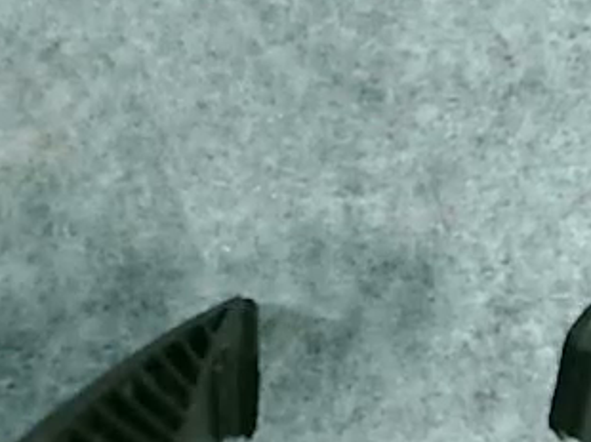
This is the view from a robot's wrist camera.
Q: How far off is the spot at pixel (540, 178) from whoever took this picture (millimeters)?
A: 152 millimeters.
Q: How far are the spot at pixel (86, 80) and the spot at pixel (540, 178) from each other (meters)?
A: 0.080 meters.
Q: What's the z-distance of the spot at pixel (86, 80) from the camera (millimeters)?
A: 142 millimeters.
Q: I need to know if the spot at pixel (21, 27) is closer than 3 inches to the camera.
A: No.
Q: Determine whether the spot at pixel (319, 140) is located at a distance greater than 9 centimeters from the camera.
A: Yes.
